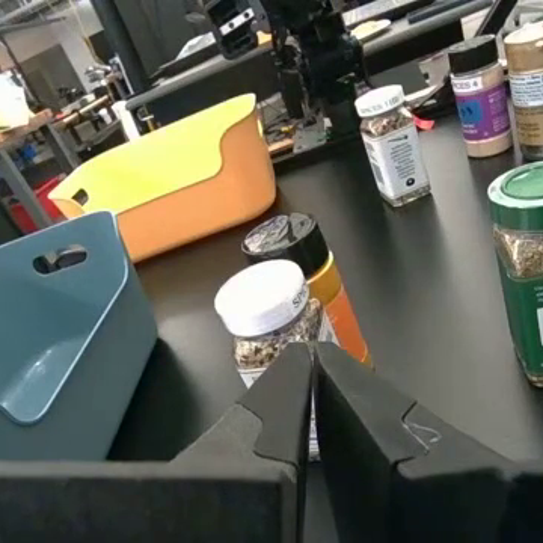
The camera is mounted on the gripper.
Operator: In the camera image, if the gripper moves a little to the left, is it moving toward or away from the white-lidded spice jar near x=388, y=128?
Robot: away from
Operator: For which would a laser rangefinder at the camera measure a longer light flight time: the white lid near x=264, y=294 or the white-lidded spice jar near x=388, y=128?
Robot: the white-lidded spice jar
Operator: If a cord tied at the lens exactly reached the white-lidded spice jar near x=388, y=128, would it be too short for the white lid?
Robot: no
Operator: To push the white-lidded spice jar near x=388, y=128 off the farther of the photo's left and right edges, which side of it do I poke, left or right?
Robot: right
Operator: Which appears later when sweeping across the photo from left to right, the white lid or the green-lidded jar near x=542, y=193?
Robot: the green-lidded jar
Operator: After a horizontal flip of the image, would the green-lidded jar near x=542, y=193 sit on the left side of the white lid?
Robot: yes
